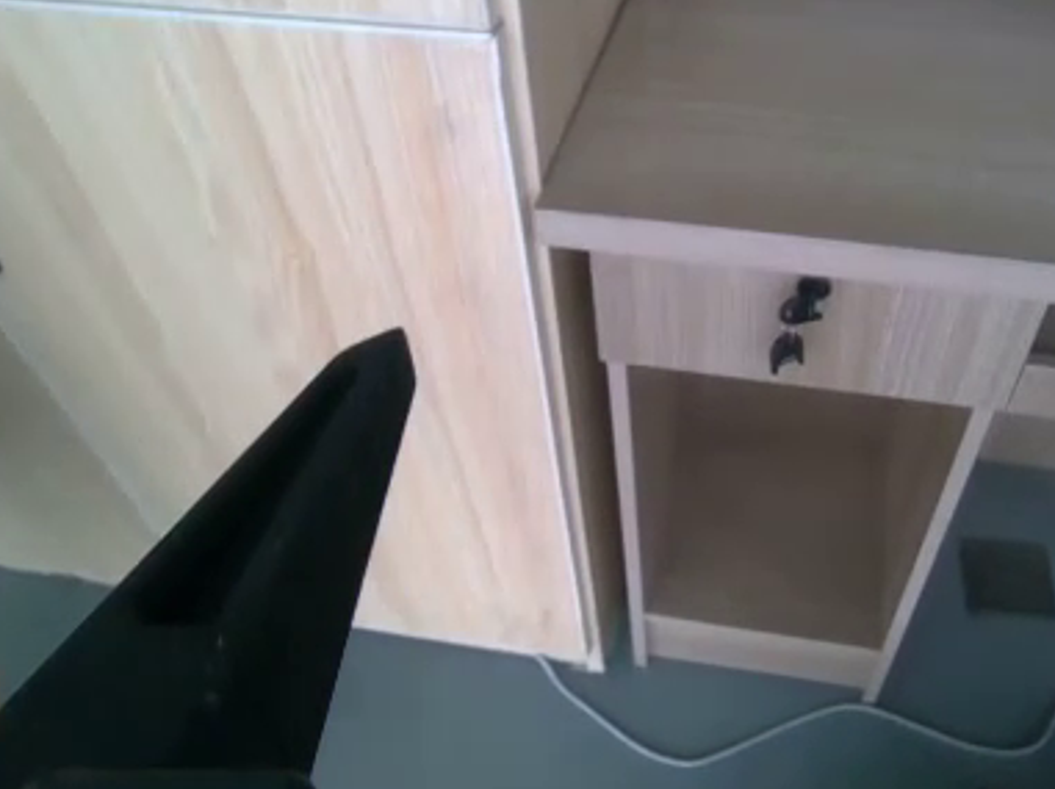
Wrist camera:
After a horizontal flip of this frame, like a selfie preview, where would the keyed drawer at (906, 344) appear: left or right?
left
Splitting the photo down the middle, which half would be wrong to throw away if the keyed drawer at (906, 344) is needed, right or left?
right
